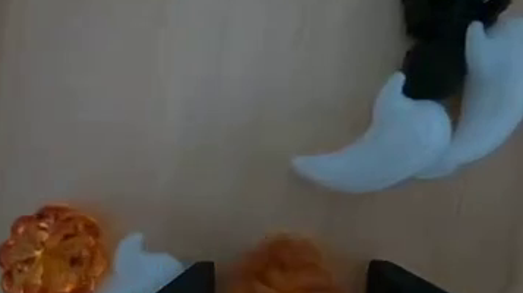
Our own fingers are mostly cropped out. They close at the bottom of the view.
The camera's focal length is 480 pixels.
Could you estimate how far the orange pumpkin is from the fingertips of the gripper? Answer in millimeters. No need to be exact. Format: JSON
Answer:
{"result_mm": 4}
